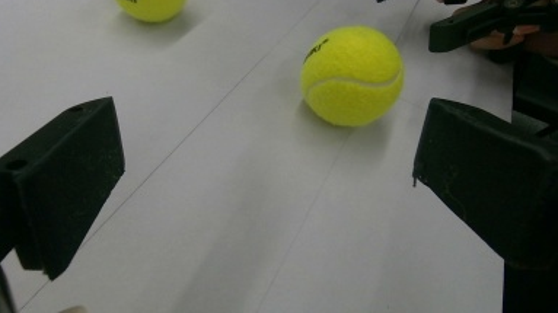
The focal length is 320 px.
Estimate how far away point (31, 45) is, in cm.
24.9
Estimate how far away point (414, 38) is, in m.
0.320
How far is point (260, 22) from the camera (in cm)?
30.6
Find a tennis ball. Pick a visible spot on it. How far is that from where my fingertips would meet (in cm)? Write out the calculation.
Where the fingertips would meet: at (262, 124), depth: about 10.8 cm
Tennis ball: at (353, 66), depth: about 18.6 cm
Forward = object depth - fingertip depth = 18.6 - 10.8 = 7.8 cm
Right of the fingertips: about 5.7 cm
Down from the fingertips: about -3.8 cm
Distance = sqrt(forward^2 + right^2 + down^2) = sqrt(7.8^2 + 5.7^2 + (-3.8)^2) = 10.4 cm
